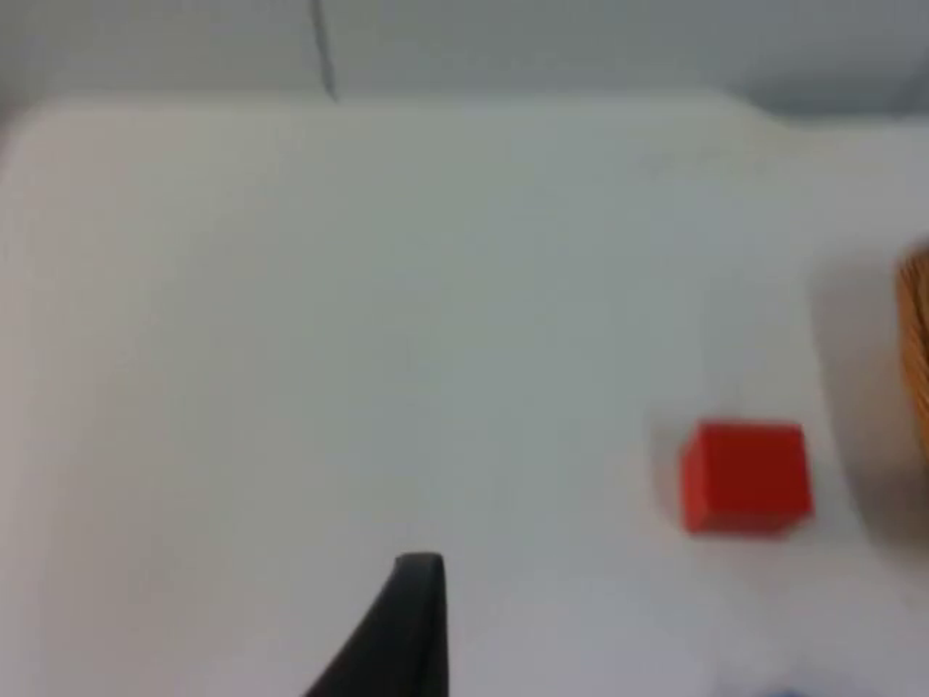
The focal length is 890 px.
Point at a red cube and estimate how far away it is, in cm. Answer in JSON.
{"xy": [743, 468], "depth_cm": 43.2}
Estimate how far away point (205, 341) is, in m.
0.530
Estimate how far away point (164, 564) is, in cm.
45.7
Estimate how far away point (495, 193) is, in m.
0.591
